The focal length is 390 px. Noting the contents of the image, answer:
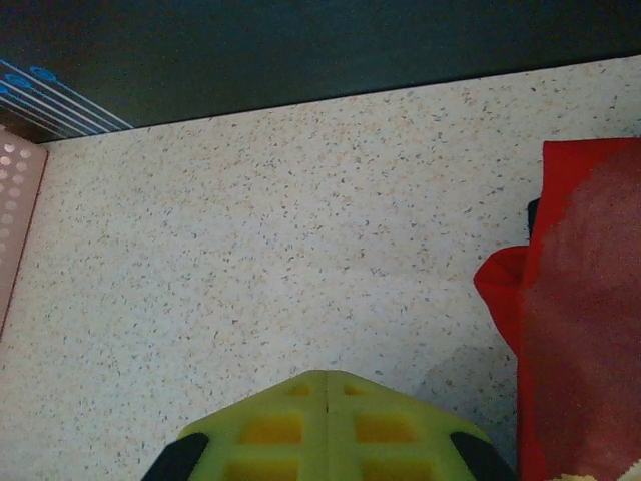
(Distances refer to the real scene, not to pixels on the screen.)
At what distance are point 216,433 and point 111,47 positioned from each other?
28.4 centimetres

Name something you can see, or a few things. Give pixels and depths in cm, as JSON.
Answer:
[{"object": "table", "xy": [251, 252], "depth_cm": 28.6}, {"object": "red shirt", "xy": [581, 302], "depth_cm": 12.6}]

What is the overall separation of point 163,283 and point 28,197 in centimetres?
23.2

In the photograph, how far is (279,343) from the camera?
0.853ft

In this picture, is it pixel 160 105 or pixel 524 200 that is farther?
pixel 160 105

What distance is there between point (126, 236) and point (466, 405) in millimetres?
304

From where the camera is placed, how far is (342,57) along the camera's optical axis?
0.787ft

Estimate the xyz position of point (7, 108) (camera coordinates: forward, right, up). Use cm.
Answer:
(37.5, -30.4, 13.1)

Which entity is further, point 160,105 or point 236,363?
point 160,105

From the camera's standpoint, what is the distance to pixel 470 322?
0.212 metres

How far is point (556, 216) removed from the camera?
141 millimetres

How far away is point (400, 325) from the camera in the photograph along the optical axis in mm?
228

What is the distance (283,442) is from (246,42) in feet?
0.767

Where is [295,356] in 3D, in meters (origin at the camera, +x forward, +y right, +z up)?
(0.253, -0.017, -0.072)

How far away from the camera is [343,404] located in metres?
0.073

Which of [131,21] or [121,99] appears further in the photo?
[121,99]

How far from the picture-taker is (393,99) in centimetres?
26.2

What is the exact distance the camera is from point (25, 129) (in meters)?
0.422
